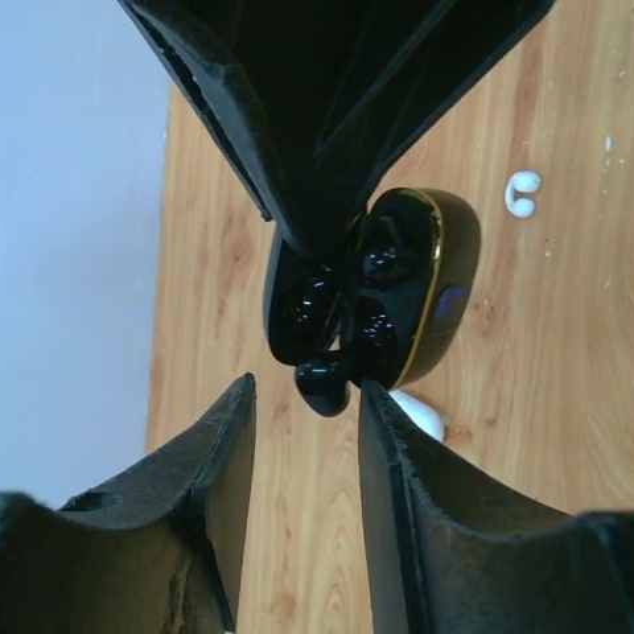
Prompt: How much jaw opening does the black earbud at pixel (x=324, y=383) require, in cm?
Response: approx. 1.5 cm

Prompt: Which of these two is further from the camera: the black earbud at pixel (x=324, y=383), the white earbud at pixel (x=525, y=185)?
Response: the white earbud

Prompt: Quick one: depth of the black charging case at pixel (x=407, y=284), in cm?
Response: approx. 13.6 cm

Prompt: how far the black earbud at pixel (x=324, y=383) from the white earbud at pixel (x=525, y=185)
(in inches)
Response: approx. 10.4 in

